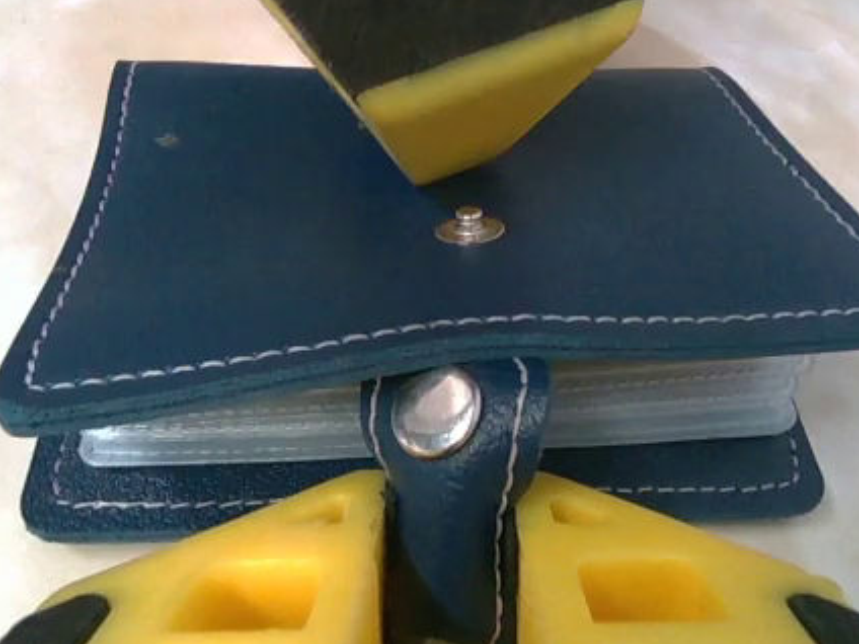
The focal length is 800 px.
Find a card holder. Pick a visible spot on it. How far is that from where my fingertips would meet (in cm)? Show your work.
Where the fingertips would meet: pixel (453, 512), depth ≈ 9.3 cm
Card holder: pixel (252, 258), depth ≈ 9.3 cm
Forward = object depth − fingertip depth = 9.3 − 9.3 = 0.0 cm
Right of the fingertips ≈ -2.3 cm
Down from the fingertips ≈ -3.0 cm
Distance = √(forward² + right² + down²) = √(0.0² + (-2.3)² + (-3.0)²) = 3.8 cm
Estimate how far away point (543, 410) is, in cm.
7.9
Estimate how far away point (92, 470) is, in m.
0.100
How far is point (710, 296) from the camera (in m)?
0.088
